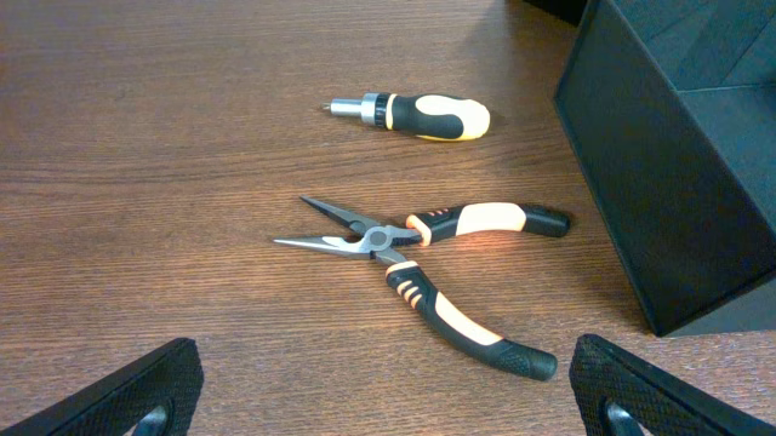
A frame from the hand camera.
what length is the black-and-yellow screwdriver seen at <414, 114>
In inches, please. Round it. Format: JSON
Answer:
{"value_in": 5}
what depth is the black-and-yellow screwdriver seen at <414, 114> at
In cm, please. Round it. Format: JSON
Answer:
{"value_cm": 26}
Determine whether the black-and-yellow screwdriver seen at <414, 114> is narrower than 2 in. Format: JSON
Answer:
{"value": true}
